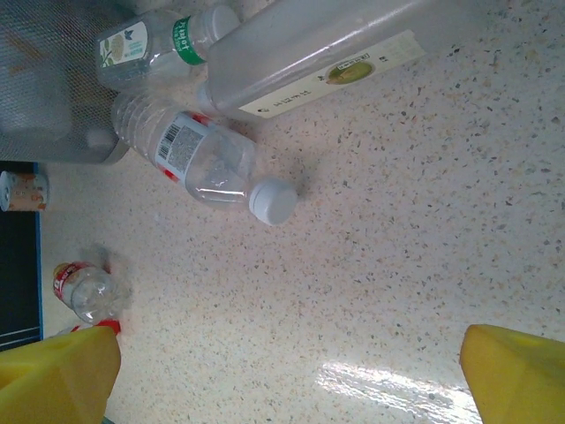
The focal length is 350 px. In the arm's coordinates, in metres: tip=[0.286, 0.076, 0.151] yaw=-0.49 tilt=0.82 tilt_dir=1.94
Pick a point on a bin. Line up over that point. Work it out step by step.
Bin: pixel (53, 79)
Spot straight below the gripper: (441, 279)
Offset right in the picture ≈ -0.321 m
Offset up in the picture ≈ 0.179 m
Picture right, in the arm's axes = (cos(yaw), sin(yaw)) = (cos(-0.49), sin(-0.49)) = (0.882, -0.471)
Picture up, in the arm's axes = (-sin(yaw), cos(yaw)) = (0.471, 0.882)
Move = offset right × picture right + offset up × picture up = -0.321 × (0.882, -0.471) + 0.179 × (0.471, 0.882) = (-0.199, 0.309) m
Target = tip + move = (0.286, 0.076) + (-0.199, 0.309) = (0.087, 0.385) m
Length of the move = √((-0.199)² + 0.309²) = 0.368 m
Already lined up (within 0.02 m)? 0.368 ≥ 0.02, so no
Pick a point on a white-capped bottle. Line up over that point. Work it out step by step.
White-capped bottle: pixel (212, 169)
Spot straight below the gripper: (441, 279)
Offset right in the picture ≈ -0.140 m
Offset up in the picture ≈ 0.075 m
Picture right, in the arm's axes = (cos(yaw), sin(yaw)) = (cos(-0.49), sin(-0.49)) = (0.882, -0.471)
Picture up, in the arm's axes = (-sin(yaw), cos(yaw)) = (0.471, 0.882)
Move = offset right × picture right + offset up × picture up = -0.140 × (0.882, -0.471) + 0.075 × (0.471, 0.882) = (-0.088, 0.132) m
Target = tip + move = (0.286, 0.076) + (-0.088, 0.132) = (0.198, 0.208) m
Length of the move = √((-0.088)² + 0.132²) = 0.159 m
Already lined up (within 0.02 m)? 0.159 ≥ 0.02, so no
